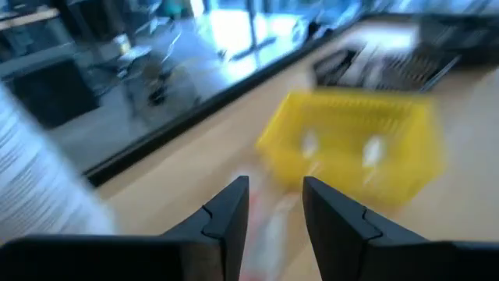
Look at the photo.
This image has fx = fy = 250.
[INFO] alignment offset from the gripper axis to the black basket at pixel (394, 71): 19.8 cm right, then 2.8 cm up
[INFO] the black basket at pixel (394, 71) distance to camera: 36.8 cm
[INFO] the yellow basket at pixel (347, 117) left or right of hand: right
[INFO] the yellow basket at pixel (347, 117) depth estimate: 29.7 cm
